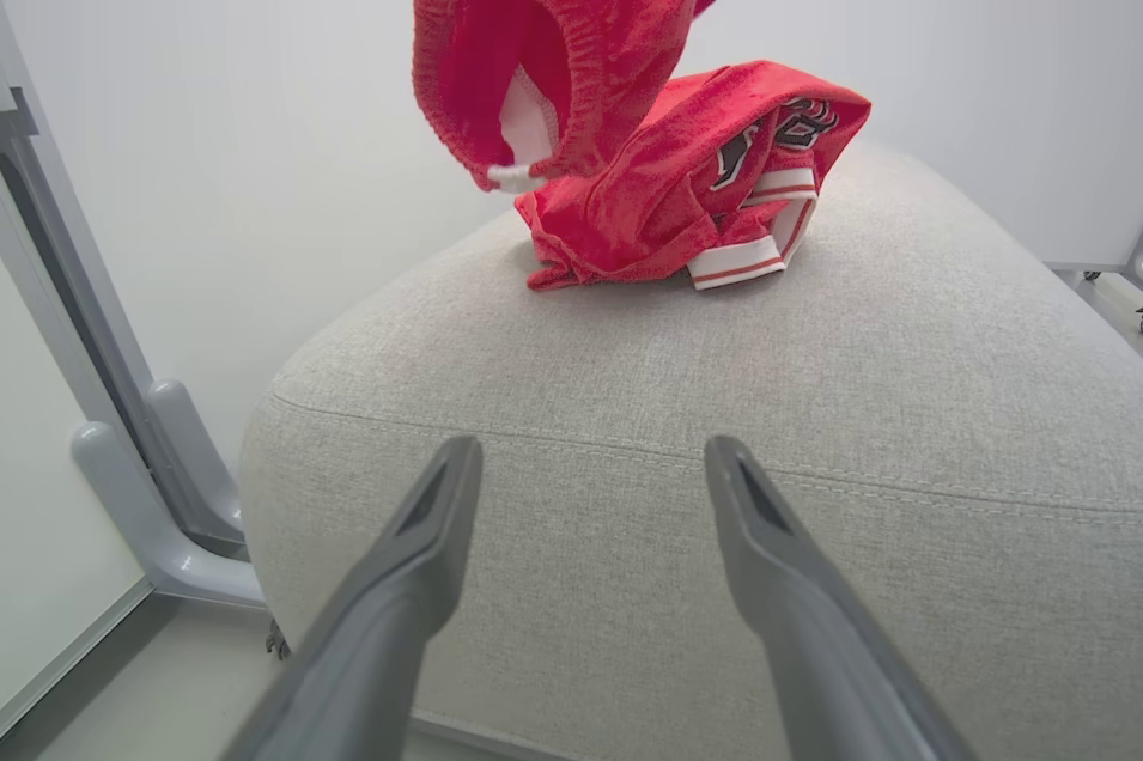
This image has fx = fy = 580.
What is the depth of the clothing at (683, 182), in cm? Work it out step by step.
Actual span ≈ 20.6 cm
Opposite edges: (519, 211), (838, 155)
Span in the image = √((838 - 519)² + (211 - 155)²) = 324 px
Depth = focal length · actual span / span in the image = 580 · 20.6 / 324 = 36.9 cm
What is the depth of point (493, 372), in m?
0.316
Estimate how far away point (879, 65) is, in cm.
109.4
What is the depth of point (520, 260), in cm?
43.6
